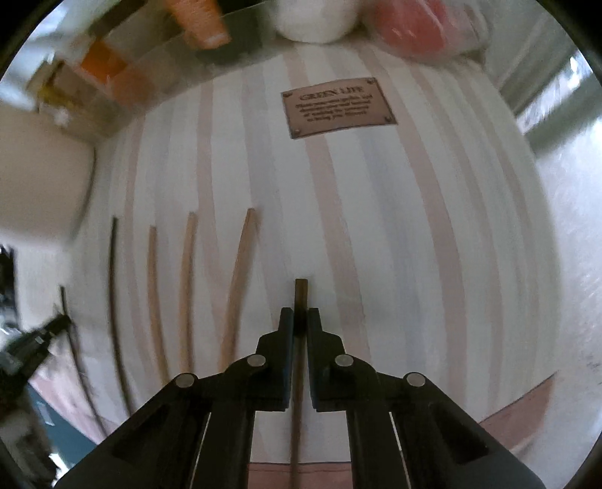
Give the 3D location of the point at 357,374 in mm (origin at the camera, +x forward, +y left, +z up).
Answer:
(68, -18, -39)

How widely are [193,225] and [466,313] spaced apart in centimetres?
16.0

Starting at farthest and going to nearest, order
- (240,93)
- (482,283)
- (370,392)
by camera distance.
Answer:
1. (240,93)
2. (482,283)
3. (370,392)

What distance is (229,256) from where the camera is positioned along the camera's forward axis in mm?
118

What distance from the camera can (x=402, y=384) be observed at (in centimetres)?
6.5

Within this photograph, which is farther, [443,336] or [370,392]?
[443,336]

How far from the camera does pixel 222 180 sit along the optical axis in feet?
0.397

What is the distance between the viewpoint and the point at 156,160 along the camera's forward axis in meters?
0.129

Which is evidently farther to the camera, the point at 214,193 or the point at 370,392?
the point at 214,193

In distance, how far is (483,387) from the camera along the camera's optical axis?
96 mm

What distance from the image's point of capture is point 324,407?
6.1cm

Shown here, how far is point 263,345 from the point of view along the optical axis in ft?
0.283

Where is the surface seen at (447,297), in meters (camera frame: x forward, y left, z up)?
(0.104, -0.075, -0.022)

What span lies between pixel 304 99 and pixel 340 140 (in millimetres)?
39

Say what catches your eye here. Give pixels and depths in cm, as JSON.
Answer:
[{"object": "loose chopsticks", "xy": [188, 286], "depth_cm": 12.1}]

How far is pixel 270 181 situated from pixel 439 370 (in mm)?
139

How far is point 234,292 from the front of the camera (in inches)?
4.59

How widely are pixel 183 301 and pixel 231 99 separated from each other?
0.134 metres
